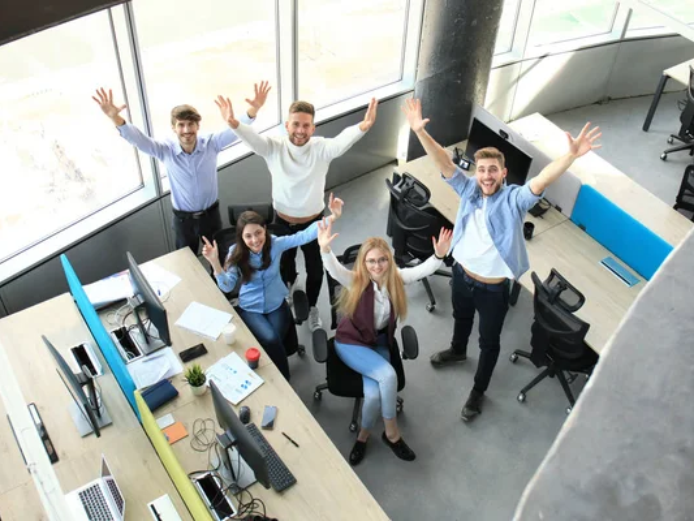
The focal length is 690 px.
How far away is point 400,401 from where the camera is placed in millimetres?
4675

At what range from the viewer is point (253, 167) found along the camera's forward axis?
5.77 meters

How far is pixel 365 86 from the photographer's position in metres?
6.38

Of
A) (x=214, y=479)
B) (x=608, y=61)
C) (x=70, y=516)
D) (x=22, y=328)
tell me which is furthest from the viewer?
(x=608, y=61)

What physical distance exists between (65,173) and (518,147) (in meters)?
3.25

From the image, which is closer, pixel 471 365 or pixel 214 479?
pixel 214 479

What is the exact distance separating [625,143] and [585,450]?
758 centimetres

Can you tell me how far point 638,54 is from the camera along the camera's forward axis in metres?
7.68

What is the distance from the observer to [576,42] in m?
7.36

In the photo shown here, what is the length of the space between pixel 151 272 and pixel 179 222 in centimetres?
51

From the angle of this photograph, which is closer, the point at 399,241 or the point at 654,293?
the point at 654,293

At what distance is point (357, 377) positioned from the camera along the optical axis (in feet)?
13.7

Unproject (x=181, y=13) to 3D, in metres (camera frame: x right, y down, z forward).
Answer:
(-1.16, -1.74, 4.88)

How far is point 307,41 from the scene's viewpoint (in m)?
5.75

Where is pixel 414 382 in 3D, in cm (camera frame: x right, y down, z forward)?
(48, 86, 488)

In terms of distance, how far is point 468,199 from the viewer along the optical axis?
13.2ft

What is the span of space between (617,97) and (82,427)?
22.8 feet

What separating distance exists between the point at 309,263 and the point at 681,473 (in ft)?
15.2

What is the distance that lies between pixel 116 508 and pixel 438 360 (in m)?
2.53

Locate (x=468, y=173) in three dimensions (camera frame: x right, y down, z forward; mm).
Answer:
(982, -702, 5576)

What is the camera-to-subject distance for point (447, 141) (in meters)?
6.11

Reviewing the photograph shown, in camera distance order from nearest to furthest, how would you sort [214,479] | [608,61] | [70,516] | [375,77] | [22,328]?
1. [70,516]
2. [214,479]
3. [22,328]
4. [375,77]
5. [608,61]
